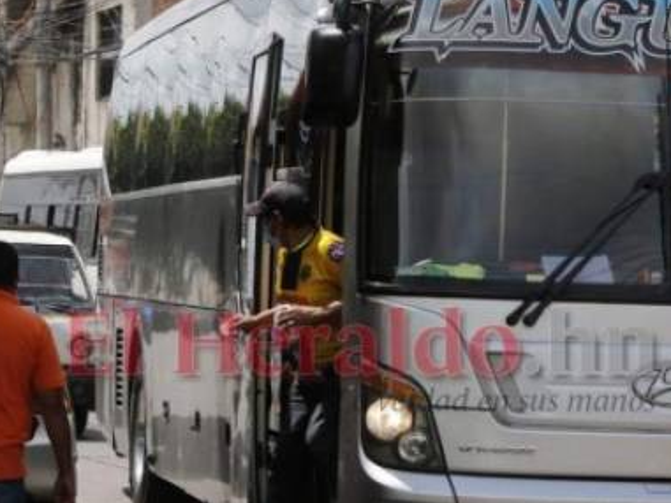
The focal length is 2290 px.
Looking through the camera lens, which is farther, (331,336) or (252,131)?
(252,131)

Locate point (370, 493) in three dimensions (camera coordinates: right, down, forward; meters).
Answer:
(0.14, 0.93, 8.83)

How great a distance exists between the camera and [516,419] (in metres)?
8.80

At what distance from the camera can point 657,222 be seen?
29.5ft

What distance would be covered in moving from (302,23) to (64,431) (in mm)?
2748

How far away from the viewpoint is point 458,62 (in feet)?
29.7

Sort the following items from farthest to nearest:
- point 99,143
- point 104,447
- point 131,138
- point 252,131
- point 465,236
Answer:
point 99,143
point 104,447
point 131,138
point 252,131
point 465,236

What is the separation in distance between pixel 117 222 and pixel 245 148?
17.5 ft

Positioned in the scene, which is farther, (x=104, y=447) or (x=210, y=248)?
(x=104, y=447)

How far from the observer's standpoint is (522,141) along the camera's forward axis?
9.04 metres

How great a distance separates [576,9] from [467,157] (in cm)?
74

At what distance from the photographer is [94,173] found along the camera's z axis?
136 ft

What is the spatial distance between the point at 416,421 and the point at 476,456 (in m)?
0.27

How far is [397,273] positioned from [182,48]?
5.67 m

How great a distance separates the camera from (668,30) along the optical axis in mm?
9094

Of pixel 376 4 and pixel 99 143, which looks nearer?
pixel 376 4

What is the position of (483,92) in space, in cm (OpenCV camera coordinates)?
(58, -63, 905)

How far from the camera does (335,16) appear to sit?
365 inches

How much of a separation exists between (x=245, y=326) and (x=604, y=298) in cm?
190

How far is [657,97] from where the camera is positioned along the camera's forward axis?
29.8 feet

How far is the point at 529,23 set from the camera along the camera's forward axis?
9.06 m

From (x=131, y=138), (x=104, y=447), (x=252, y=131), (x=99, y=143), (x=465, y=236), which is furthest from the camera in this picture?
(x=99, y=143)

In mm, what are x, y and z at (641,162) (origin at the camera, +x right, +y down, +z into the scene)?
(1210, -351, 9029)
